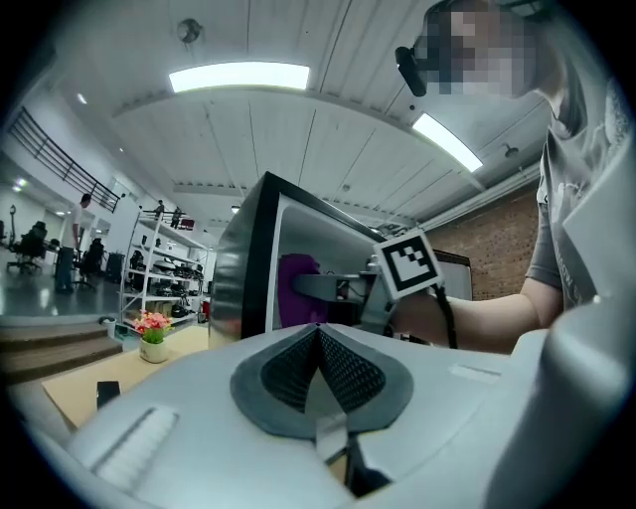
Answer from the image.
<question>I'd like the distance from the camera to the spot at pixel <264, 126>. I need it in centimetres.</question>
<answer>144.0 centimetres</answer>
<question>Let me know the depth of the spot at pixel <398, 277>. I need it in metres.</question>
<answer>0.149 metres</answer>
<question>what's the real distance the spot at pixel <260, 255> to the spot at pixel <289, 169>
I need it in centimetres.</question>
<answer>248.8 centimetres</answer>
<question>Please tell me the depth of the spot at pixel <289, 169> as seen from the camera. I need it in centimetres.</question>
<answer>219.7 centimetres</answer>
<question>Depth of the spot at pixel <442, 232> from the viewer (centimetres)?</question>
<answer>280.2 centimetres</answer>
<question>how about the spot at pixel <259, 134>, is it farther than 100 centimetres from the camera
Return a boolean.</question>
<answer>true</answer>
